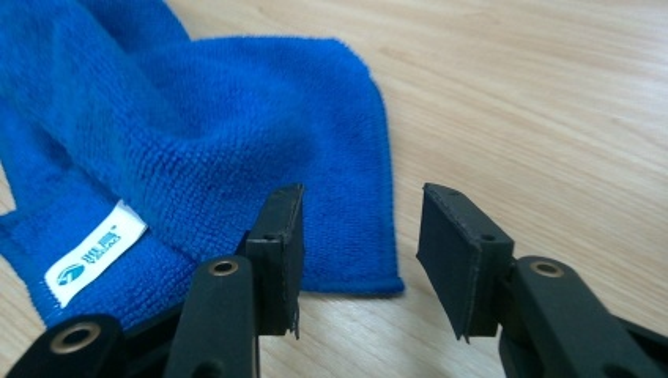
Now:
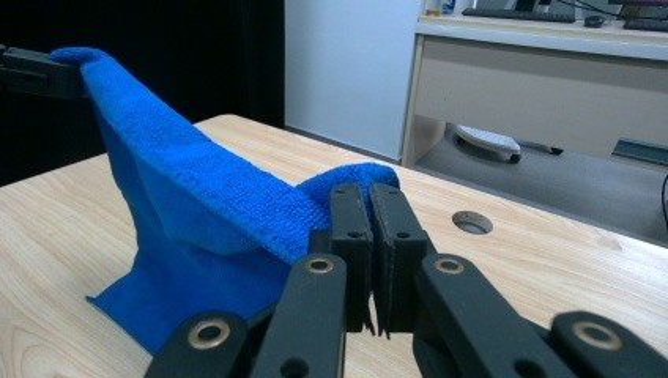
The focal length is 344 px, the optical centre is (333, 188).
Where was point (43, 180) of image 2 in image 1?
out of view
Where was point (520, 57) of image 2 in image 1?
out of view
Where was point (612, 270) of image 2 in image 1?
out of view
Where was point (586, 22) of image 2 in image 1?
out of view
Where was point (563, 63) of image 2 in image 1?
out of view
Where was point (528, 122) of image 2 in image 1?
out of view
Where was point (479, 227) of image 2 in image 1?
out of view
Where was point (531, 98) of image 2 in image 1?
out of view
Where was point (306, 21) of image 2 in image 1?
out of view
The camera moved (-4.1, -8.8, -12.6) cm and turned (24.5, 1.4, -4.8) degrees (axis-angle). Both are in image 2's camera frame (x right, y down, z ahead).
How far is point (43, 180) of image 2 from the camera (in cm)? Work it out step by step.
Match in image 1: out of view, so can't triangulate
Depth ≈ 48.7 cm
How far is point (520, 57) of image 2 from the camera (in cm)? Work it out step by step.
Match in image 1: out of view, so can't triangulate
Depth ≈ 124.4 cm
